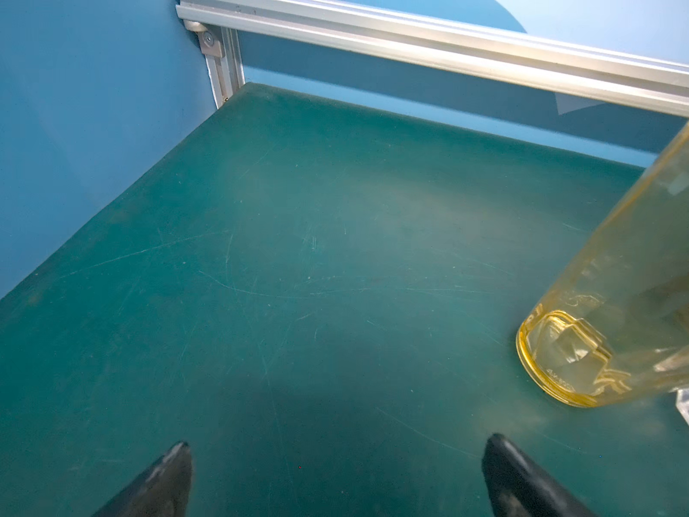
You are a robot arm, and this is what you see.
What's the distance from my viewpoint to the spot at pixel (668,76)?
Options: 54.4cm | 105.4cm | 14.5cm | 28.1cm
28.1cm

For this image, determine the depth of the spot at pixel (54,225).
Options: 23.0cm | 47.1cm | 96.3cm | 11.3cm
23.0cm

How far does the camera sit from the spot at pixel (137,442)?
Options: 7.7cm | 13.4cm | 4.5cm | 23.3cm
13.4cm

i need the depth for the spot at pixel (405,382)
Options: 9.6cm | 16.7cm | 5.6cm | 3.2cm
16.7cm

